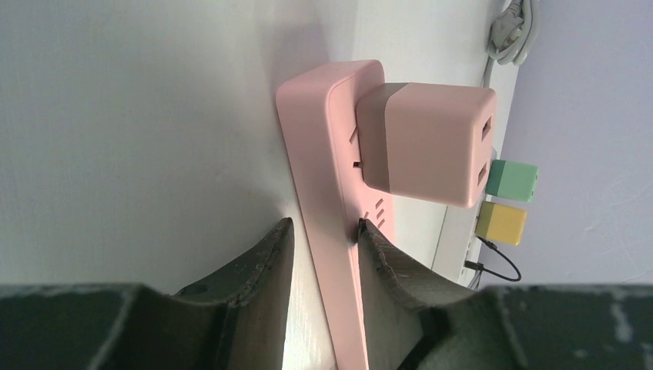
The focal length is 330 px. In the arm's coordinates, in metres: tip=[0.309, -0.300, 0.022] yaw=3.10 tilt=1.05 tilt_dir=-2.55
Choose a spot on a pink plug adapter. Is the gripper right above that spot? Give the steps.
Pink plug adapter: pixel (425, 122)
Going straight down, the gripper lands at: (324, 225)
Gap right in the image ≈ 0.006 m
Gap up in the image ≈ 0.049 m
Image right, in the arm's axes = (cos(yaw), sin(yaw)) = (cos(3.10), sin(3.10)) = (-0.999, 0.042)
Image up, in the arm's axes = (-sin(yaw), cos(yaw)) = (-0.042, -0.999)
Move = gap right * image right + gap up * image up = 0.006 * (-0.999, 0.042) + 0.049 * (-0.042, -0.999) = (-0.008, -0.049) m
New position = tip + move = (0.309, -0.300) + (-0.008, -0.049) = (0.301, -0.349) m
Length of the move = sqrt((-0.008)^2 + (-0.049)^2) = 0.050 m
Lined up (within 0.02 m)? 0.050 >= 0.02, so no
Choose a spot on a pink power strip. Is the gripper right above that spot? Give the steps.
Pink power strip: pixel (318, 96)
Going straight down, the gripper lands at: (324, 225)
Gap right in the image ≈ -0.013 m
Gap up in the image ≈ 0.057 m
Image right, in the arm's axes = (cos(yaw), sin(yaw)) = (cos(3.10), sin(3.10)) = (-0.999, 0.042)
Image up, in the arm's axes = (-sin(yaw), cos(yaw)) = (-0.042, -0.999)
Move = gap right * image right + gap up * image up = -0.013 * (-0.999, 0.042) + 0.057 * (-0.042, -0.999) = (0.011, -0.057) m
New position = tip + move = (0.309, -0.300) + (0.011, -0.057) = (0.320, -0.357) m
Length of the move = sqrt(0.011^2 + (-0.057)^2) = 0.058 m
Lined up (within 0.02 m)? 0.058 >= 0.02, so no
